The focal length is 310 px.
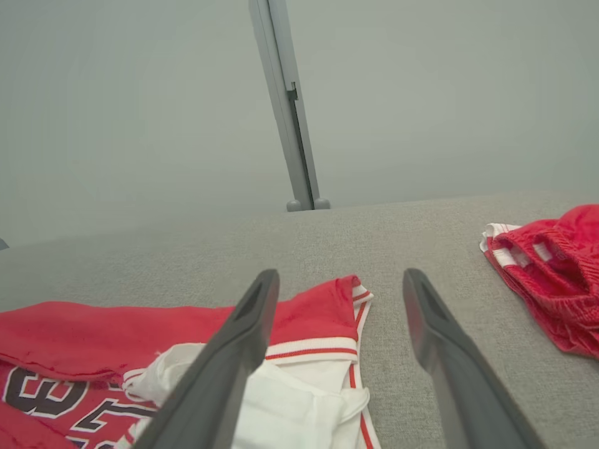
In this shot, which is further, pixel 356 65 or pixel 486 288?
pixel 356 65

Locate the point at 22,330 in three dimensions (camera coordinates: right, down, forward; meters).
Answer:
(-0.231, 0.088, 0.265)

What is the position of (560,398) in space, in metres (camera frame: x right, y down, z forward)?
(0.162, 0.108, 0.163)

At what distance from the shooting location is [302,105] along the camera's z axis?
0.699 meters

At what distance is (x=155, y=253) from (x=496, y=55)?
70.2 centimetres

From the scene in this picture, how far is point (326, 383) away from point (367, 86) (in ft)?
2.039

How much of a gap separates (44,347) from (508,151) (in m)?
0.831

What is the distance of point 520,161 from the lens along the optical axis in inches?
26.12

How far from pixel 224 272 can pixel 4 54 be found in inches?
32.95

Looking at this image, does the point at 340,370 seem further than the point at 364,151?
No

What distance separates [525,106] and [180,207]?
2.866 feet

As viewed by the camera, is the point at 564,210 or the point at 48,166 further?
the point at 48,166

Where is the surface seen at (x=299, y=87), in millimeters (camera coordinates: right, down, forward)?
(-2, -292, 682)

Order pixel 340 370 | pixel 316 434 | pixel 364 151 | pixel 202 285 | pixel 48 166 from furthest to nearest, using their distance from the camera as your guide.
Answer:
pixel 48 166 > pixel 364 151 > pixel 202 285 > pixel 340 370 > pixel 316 434

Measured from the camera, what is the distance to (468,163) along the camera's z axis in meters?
0.689

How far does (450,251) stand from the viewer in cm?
30.4

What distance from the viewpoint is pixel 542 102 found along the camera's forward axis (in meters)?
0.599

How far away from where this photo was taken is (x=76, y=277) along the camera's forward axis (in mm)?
408

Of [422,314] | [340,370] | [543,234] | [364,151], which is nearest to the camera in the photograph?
[422,314]

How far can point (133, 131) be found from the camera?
2.629 ft

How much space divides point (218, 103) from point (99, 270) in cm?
46.7

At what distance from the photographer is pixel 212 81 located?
71.2 cm

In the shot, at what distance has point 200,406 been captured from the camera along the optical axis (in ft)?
0.202
